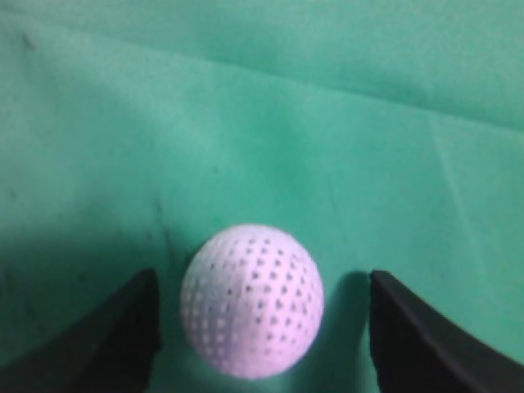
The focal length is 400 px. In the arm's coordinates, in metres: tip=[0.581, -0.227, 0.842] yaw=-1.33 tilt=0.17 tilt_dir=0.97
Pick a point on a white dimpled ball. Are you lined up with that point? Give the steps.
White dimpled ball: at (254, 288)
Spot straight below the gripper: (259, 266)
Gap right in the image: about 0.000 m
Gap up in the image: about 0.004 m
Image right, in the arm's axes = (cos(yaw), sin(yaw)) = (cos(-1.33), sin(-1.33)) = (0.238, -0.971)
Image up, in the arm's axes = (-sin(yaw), cos(yaw)) = (0.971, 0.238)
Move = gap right * image right + gap up * image up = 0.000 * (0.238, -0.971) + 0.004 * (0.971, 0.238) = (0.004, 0.001) m
Target = tip + move = (0.581, -0.227) + (0.004, 0.001) = (0.585, -0.226) m
Length of the move = sqrt(0.004^2 + 0.001^2) = 0.004 m
Lined up (within 0.02 m)? 0.004 < 0.02, so yes
